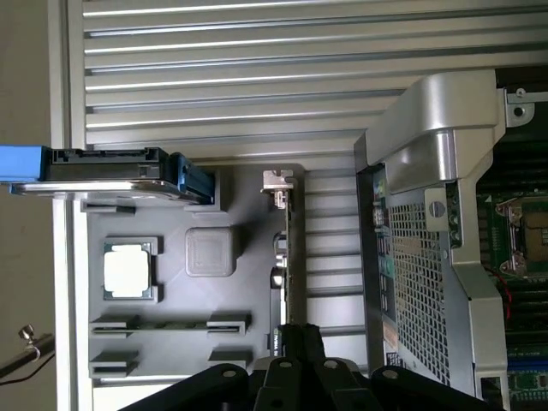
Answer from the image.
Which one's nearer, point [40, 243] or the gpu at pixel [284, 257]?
The gpu at pixel [284, 257]

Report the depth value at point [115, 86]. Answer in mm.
354 mm

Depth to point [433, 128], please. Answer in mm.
178 mm

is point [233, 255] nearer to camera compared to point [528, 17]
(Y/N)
Y

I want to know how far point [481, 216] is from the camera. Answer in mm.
318 mm

